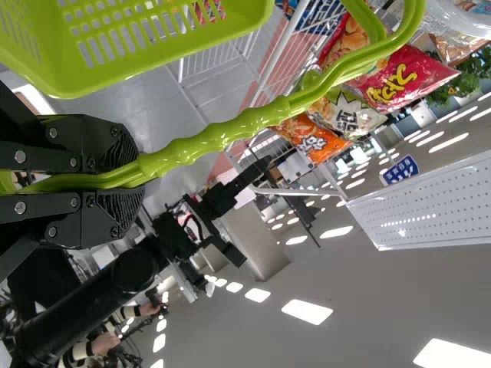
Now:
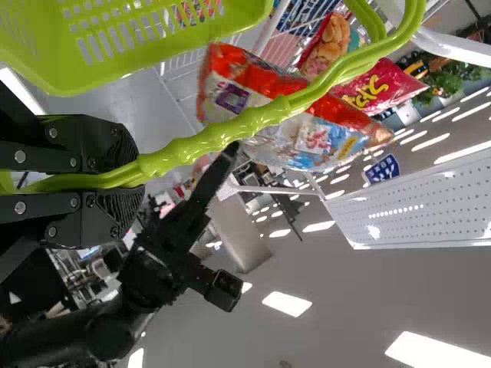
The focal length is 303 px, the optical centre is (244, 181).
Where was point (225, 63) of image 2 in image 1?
moved
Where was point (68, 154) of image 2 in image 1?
on the gripper
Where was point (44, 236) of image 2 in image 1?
on the gripper
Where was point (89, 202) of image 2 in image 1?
on the gripper
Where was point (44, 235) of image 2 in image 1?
on the gripper
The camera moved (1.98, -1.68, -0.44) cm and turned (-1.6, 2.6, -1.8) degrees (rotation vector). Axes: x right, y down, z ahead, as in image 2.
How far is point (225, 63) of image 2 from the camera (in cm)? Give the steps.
In image 1: it moved, so can't triangulate
Depth by eye: about 29.5 cm
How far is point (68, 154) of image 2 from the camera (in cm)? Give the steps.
In image 1: it moves with the camera, so can't triangulate
Depth by eye: about 13.6 cm
